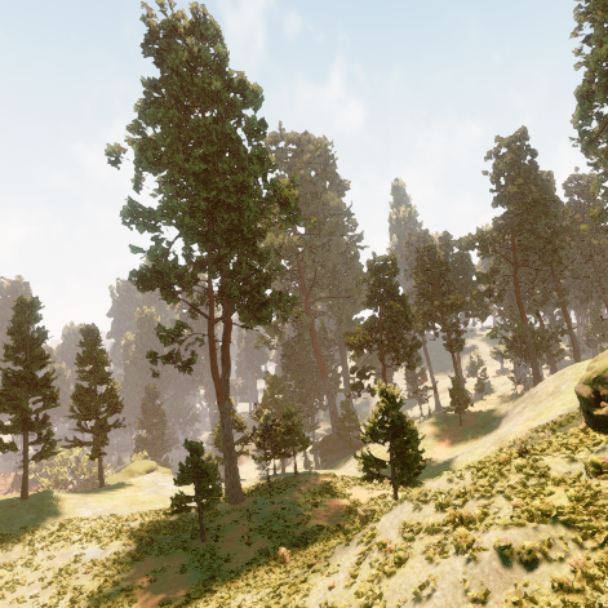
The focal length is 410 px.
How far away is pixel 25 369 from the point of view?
3452cm

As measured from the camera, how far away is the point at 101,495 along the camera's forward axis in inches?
1473

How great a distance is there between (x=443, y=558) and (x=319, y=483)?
24.5 metres

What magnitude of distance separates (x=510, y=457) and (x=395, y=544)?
4.71 meters

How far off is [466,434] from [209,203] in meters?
38.1

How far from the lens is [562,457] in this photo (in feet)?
37.7

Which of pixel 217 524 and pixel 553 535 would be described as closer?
pixel 553 535

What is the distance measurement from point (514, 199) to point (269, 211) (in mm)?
42247

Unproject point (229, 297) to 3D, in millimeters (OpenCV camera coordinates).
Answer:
(-5938, -422, 34715)

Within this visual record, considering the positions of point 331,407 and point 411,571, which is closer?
point 411,571

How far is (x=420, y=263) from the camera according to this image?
190ft

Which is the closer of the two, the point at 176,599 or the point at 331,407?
the point at 176,599

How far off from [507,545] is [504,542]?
0.33 feet

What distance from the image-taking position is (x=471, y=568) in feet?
29.1

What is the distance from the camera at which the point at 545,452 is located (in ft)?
39.5

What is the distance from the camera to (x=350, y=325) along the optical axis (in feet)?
249

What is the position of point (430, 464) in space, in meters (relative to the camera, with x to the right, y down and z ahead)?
(13.85, 17.45, 42.67)

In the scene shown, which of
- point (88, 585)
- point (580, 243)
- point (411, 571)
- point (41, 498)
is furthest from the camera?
point (580, 243)

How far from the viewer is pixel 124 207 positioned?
115ft

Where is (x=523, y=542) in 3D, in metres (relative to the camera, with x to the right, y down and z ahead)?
(5.07, 5.51, 8.71)

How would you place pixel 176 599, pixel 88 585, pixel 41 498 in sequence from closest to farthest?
pixel 176 599, pixel 88 585, pixel 41 498

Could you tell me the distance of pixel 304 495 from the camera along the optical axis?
99.3ft

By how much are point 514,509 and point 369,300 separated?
125 ft
